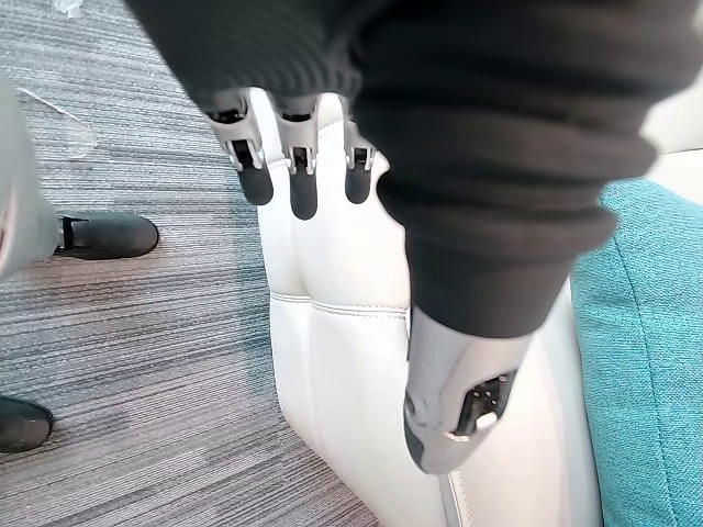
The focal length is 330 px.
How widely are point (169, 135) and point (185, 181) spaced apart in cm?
7.4

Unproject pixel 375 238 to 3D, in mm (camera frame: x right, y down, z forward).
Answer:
(14, -33, 307)

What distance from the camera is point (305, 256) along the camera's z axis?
0.411 meters

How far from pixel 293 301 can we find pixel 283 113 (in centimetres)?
35.1

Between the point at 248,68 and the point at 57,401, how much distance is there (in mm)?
589

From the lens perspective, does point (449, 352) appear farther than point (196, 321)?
No

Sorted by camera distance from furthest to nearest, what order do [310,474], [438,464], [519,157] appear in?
[310,474] > [438,464] > [519,157]

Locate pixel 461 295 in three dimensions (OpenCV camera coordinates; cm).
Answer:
(1.9, 0.4, 6.3)

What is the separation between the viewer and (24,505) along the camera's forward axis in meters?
0.432

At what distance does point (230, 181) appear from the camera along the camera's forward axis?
0.577 m

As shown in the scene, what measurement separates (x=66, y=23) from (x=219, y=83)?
63.6 centimetres

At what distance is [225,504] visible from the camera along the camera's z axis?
561 millimetres

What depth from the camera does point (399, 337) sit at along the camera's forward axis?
0.969 ft

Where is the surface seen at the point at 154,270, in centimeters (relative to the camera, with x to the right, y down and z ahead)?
(-31.7, -0.6, 51.7)

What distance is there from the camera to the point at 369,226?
0.309 m

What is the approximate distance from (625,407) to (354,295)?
22.8 centimetres

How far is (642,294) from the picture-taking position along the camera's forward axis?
0.793ft

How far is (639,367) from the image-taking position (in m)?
0.235

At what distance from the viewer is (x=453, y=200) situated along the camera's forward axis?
5.7 cm

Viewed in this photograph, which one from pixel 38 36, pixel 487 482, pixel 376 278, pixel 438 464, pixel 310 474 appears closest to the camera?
pixel 438 464

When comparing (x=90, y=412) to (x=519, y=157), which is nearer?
(x=519, y=157)

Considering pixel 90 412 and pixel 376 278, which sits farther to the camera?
pixel 90 412

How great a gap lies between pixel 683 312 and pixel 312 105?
0.864 ft
